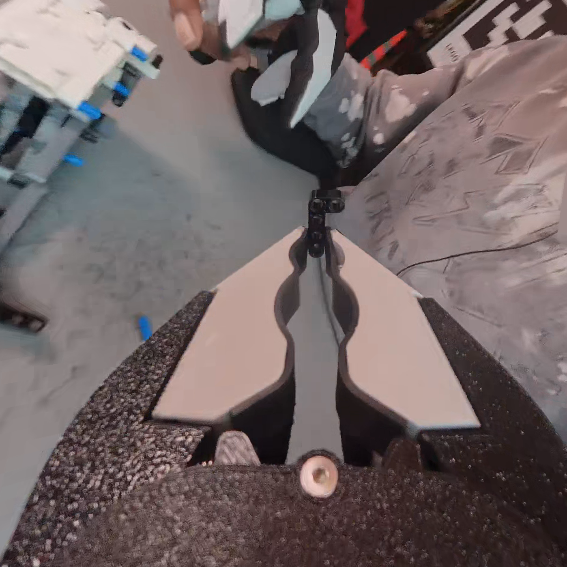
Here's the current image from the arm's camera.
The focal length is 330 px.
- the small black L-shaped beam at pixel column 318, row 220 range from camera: 0.14 m
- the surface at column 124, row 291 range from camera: 0.22 m
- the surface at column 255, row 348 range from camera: 0.08 m
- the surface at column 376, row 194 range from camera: 0.35 m
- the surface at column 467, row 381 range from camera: 0.07 m
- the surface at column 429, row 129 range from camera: 0.33 m
